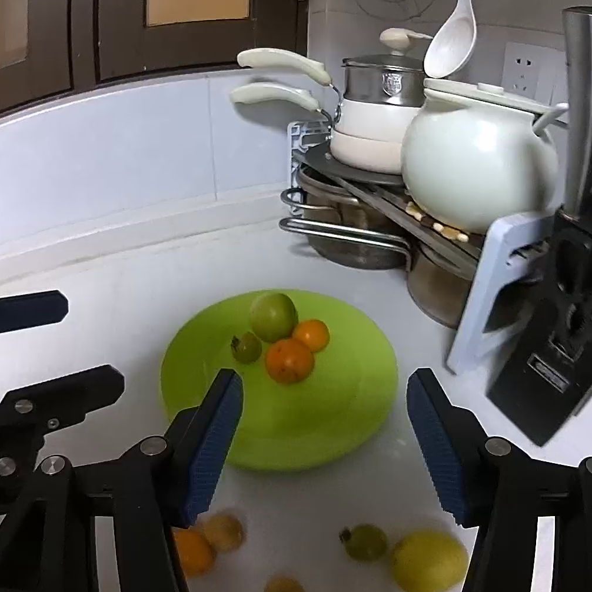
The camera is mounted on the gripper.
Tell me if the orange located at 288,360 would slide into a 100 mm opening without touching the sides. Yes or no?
yes
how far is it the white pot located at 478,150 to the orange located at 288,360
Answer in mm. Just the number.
238
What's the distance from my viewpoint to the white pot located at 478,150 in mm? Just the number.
259
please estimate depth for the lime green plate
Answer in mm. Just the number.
287
